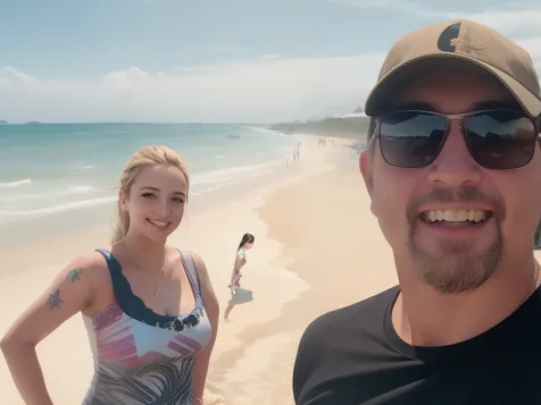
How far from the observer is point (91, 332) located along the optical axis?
2450mm

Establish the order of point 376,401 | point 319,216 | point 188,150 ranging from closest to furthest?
1. point 376,401
2. point 319,216
3. point 188,150

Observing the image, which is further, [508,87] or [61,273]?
[61,273]

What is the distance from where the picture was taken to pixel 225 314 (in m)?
8.00

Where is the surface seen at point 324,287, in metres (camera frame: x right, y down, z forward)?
(0.99, 1.56, 9.57)

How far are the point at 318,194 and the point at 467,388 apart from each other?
23360mm

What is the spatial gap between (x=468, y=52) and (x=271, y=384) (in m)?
5.05

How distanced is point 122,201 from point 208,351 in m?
0.93

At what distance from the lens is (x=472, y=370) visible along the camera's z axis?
1.20 meters

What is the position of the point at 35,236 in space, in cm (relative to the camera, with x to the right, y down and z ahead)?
(-657, 98, 1511)

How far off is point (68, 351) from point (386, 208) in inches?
247

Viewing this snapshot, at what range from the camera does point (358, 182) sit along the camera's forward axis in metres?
29.1

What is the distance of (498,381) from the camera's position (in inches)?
45.2

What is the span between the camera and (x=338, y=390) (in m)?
1.38

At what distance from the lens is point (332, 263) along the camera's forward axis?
1140 cm

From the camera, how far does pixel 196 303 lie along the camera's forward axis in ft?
8.69

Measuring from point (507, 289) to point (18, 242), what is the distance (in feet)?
48.8

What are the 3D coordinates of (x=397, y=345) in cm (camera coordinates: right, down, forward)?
(33, 38, 136)

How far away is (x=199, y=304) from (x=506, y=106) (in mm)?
1788

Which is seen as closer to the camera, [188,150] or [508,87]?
[508,87]

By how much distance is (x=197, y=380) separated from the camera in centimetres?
279

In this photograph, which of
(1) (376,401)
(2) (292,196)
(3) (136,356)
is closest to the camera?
(1) (376,401)
